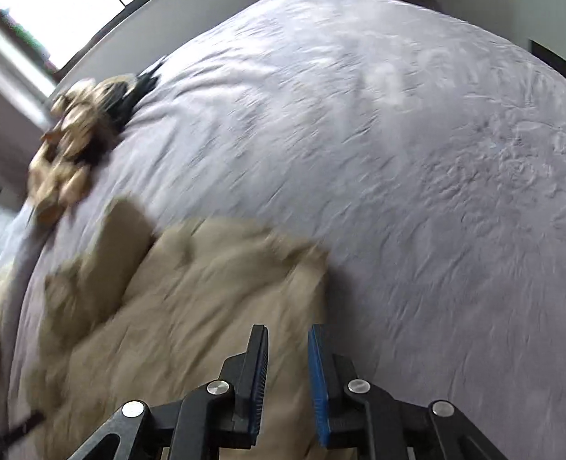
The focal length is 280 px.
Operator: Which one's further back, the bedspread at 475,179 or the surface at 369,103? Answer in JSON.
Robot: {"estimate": "surface at 369,103"}
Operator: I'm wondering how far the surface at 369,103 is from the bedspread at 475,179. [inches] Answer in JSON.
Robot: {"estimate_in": 6.0}
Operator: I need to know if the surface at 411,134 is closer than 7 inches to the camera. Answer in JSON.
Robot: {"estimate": false}
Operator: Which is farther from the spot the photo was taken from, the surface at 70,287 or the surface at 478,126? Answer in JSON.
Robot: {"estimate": "surface at 70,287"}
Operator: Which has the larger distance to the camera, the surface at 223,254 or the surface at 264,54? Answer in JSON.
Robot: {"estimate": "surface at 264,54"}
